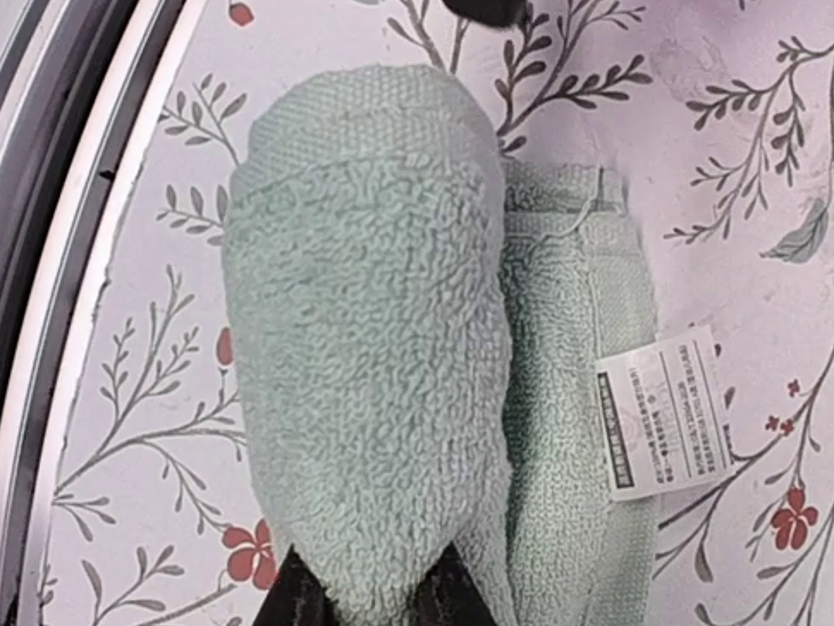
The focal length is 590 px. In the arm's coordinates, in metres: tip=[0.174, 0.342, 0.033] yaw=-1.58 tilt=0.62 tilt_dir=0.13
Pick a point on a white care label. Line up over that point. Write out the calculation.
White care label: at (666, 434)
Where the gripper would land: (384, 520)
Offset right in the image ~ 0.060 m
Offset up in the image ~ 0.018 m
Image right, in the arm's axes = (cos(yaw), sin(yaw)) = (cos(-1.58), sin(-1.58)) = (-0.009, -1.000)
Image up, in the arm's axes = (-sin(yaw), cos(yaw)) = (1.000, -0.009)
Move = offset right * image right + offset up * image up = 0.060 * (-0.009, -1.000) + 0.018 * (1.000, -0.009) = (0.017, -0.060) m
Target = tip + move = (0.174, 0.342) + (0.017, -0.060) = (0.191, 0.282) m
Distance to move = sqrt(0.017**2 + (-0.060)**2) = 0.062 m
Already lined up (within 0.02 m)? 0.062 >= 0.02, so no
